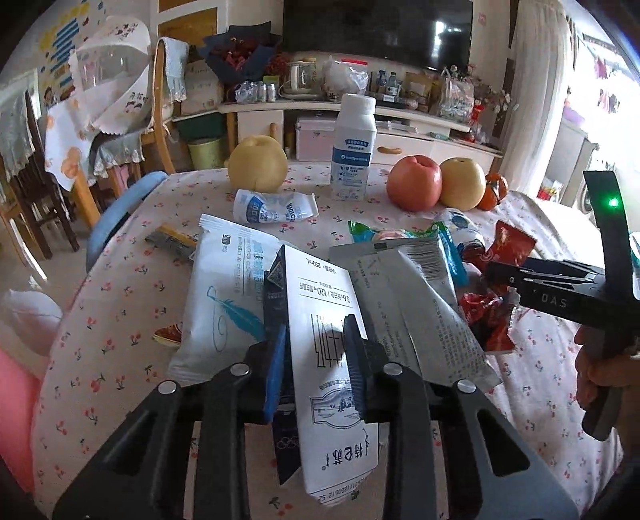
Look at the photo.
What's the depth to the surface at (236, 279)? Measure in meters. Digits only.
0.154
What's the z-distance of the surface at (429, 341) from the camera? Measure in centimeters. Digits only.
13.6
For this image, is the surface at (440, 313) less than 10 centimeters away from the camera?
nope
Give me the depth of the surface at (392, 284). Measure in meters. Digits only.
0.157
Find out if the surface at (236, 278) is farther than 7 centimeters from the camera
yep
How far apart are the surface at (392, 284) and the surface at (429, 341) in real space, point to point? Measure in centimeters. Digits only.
4.5
